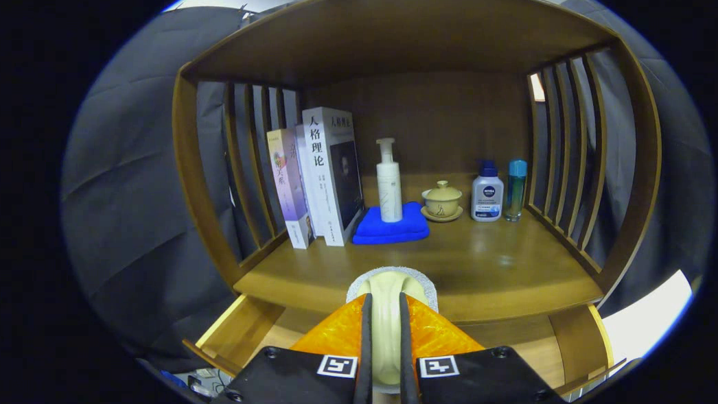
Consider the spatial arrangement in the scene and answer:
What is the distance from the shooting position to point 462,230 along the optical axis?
1.260 feet

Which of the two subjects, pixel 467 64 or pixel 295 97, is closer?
pixel 467 64

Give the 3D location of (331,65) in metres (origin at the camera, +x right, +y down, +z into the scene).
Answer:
(-0.061, -0.284, 0.336)

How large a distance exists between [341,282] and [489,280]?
0.199 m

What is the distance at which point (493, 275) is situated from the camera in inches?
9.66

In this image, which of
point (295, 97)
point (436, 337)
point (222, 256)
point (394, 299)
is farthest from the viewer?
point (295, 97)

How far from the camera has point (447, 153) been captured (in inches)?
18.13

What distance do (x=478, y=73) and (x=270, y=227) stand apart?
0.573m

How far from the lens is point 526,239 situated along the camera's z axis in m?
0.306

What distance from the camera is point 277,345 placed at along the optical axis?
0.288 m

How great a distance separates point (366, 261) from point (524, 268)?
0.786 ft

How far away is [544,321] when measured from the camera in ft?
0.743

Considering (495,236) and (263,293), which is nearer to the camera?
(263,293)

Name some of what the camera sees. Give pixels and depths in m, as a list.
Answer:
- white pump bottle (388, 182): 0.414 m
- wooden cabinet (419, 40): 0.231 m
- slim teal bottle (514, 189): 0.361 m
- saucer (441, 219): 0.420 m
- wooden drawer (241, 329): 0.262 m
- folded blue cloth (390, 226): 0.394 m

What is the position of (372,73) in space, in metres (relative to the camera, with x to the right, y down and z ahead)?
(0.018, -0.322, 0.414)

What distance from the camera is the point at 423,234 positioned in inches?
14.81

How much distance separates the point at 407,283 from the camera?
143 millimetres

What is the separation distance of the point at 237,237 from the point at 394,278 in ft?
2.907
